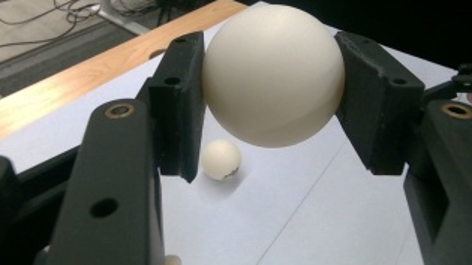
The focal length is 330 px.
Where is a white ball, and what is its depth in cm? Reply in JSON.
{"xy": [221, 156], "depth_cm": 31.0}
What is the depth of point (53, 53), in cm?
168.7
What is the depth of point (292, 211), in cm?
30.4
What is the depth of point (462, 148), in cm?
6.1
